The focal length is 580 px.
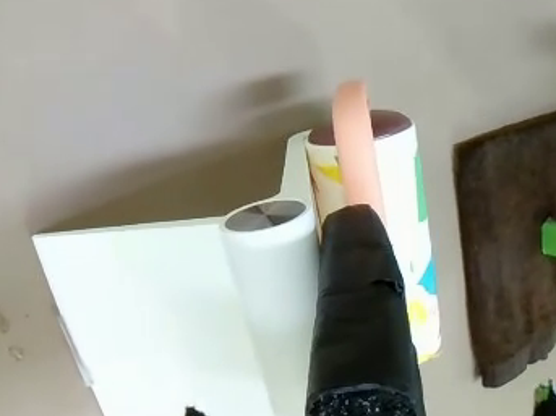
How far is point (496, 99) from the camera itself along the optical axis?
0.323 m

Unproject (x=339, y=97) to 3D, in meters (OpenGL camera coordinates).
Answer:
(0.021, 0.038, -0.198)

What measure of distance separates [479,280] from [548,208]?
76mm

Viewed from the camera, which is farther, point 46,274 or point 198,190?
point 198,190

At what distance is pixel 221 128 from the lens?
23.9cm

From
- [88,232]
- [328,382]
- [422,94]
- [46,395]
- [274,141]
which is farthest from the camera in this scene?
[422,94]

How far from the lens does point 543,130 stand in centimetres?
33.8

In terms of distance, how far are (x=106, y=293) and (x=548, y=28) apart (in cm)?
31.2

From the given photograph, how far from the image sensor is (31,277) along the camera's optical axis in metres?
0.207

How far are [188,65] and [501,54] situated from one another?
19.2 centimetres

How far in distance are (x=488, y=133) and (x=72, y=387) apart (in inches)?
10.17

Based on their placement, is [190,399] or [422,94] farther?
[422,94]

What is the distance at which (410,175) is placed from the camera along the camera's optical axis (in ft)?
0.703

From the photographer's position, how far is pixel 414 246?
0.220m

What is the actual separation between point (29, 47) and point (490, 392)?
1.139 ft

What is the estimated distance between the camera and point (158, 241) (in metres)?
0.181

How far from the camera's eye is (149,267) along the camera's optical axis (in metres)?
0.186

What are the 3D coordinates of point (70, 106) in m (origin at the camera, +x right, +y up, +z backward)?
(-0.077, 0.038, -0.205)

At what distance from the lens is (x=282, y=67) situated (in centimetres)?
24.8

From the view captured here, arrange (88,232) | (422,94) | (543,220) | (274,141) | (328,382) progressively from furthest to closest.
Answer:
(543,220) > (422,94) > (274,141) > (88,232) > (328,382)

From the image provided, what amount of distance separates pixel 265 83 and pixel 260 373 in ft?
0.405

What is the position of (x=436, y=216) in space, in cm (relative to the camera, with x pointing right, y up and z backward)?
(8.7, -0.4, -31.3)

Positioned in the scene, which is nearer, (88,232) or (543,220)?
(88,232)
